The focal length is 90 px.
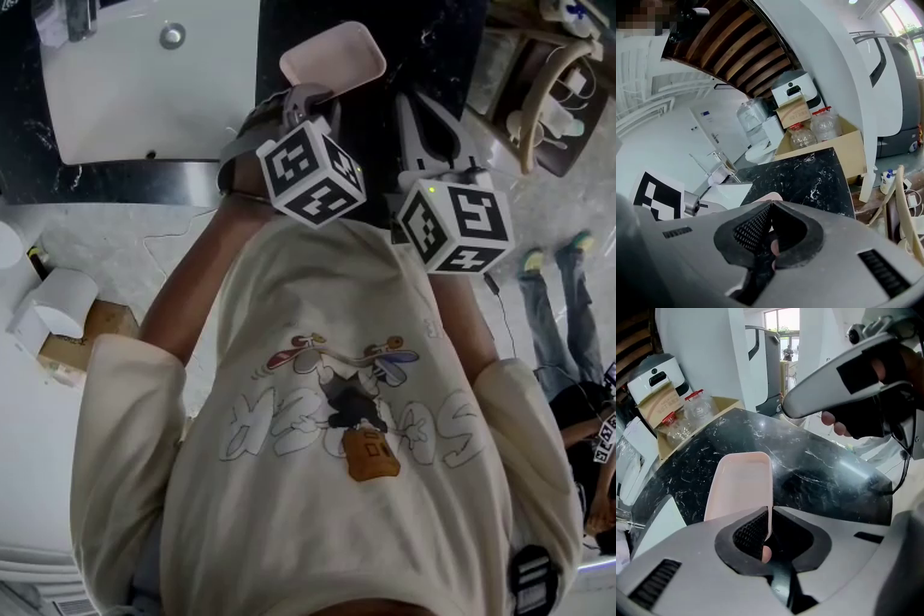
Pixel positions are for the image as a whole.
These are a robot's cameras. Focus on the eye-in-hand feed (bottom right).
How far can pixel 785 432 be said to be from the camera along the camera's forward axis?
20.2 centimetres

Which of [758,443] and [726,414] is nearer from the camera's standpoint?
[758,443]

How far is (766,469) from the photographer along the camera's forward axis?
150 mm

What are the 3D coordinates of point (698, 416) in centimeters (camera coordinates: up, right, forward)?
(37.0, -57.4, 58.6)

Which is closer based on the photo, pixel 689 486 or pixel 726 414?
pixel 689 486

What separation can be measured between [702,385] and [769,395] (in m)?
0.730

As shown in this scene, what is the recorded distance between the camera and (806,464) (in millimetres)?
157

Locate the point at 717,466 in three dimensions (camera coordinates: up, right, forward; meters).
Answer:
(-0.008, -0.093, 0.152)

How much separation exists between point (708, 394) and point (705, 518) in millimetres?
983

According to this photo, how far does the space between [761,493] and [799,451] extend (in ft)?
0.340

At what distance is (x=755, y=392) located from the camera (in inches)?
32.04

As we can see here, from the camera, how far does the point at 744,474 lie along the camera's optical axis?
5.87 inches

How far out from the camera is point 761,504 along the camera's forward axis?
5.07 inches

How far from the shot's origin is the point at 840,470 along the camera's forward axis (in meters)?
0.146

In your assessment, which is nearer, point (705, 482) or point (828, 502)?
point (828, 502)

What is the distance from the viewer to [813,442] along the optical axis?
0.184m

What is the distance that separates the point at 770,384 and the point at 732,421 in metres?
1.002
